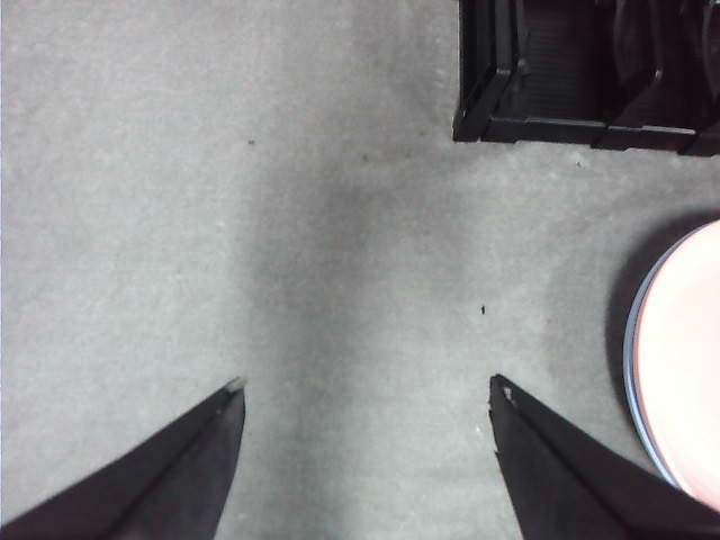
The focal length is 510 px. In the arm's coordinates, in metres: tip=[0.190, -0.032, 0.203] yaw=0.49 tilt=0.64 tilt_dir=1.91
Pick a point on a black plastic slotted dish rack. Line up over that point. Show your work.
Black plastic slotted dish rack: pixel (603, 73)
Spot straight below the gripper: (337, 405)
Gap right in the image ≈ 0.179 m
Gap up in the image ≈ 0.219 m
Image right, in the arm's axes = (cos(yaw), sin(yaw)) = (cos(0.49), sin(0.49)) = (0.882, 0.471)
Image up, in the arm's axes = (-sin(yaw), cos(yaw)) = (-0.471, 0.882)
Move = gap right × image right + gap up × image up = 0.179 × (0.882, 0.471) + 0.219 × (-0.471, 0.882) = (0.055, 0.277) m
Goal = tip + move = (0.190, -0.032) + (0.055, 0.277) = (0.245, 0.245) m
Distance to move = √(0.055² + 0.277²) = 0.282 m
Lined up to begin with (within 0.02 m)? 0.282 ≥ 0.02, so no
